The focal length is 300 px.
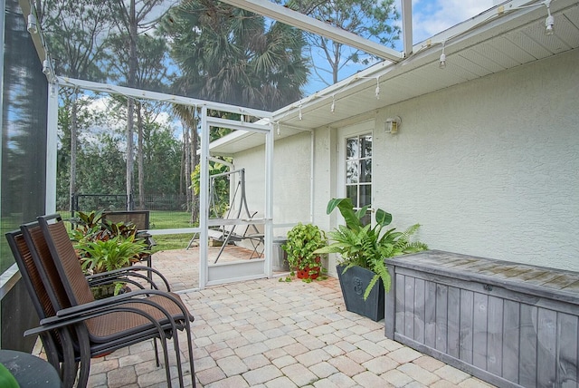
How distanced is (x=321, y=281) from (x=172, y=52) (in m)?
3.64

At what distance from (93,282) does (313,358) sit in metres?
1.85

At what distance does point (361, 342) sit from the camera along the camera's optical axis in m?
2.77

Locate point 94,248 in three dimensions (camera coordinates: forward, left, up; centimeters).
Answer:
(257, 165, -46)

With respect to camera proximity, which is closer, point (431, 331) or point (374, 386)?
point (374, 386)

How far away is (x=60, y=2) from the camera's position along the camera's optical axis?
7.38 feet

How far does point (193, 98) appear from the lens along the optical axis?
4160 millimetres

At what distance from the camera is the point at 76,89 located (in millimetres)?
3613

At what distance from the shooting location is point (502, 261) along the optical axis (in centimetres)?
275

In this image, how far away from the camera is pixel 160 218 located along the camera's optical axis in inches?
186

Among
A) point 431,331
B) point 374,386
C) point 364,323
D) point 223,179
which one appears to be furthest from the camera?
point 223,179

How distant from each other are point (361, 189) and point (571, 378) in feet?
10.1

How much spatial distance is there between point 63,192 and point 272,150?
9.56ft

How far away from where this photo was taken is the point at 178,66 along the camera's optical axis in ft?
9.98

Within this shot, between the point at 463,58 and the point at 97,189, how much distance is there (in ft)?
17.2

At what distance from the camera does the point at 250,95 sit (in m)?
3.83

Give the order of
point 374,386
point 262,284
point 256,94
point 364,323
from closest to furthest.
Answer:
point 374,386 → point 364,323 → point 256,94 → point 262,284

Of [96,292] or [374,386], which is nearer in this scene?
[374,386]

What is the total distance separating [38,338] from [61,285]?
1564 mm

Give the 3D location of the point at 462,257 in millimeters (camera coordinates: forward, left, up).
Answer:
(2955, -1686, -612)

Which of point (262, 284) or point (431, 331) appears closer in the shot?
point (431, 331)

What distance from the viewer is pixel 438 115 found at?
3410mm

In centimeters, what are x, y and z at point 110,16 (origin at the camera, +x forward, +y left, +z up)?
(243, 143, 142)
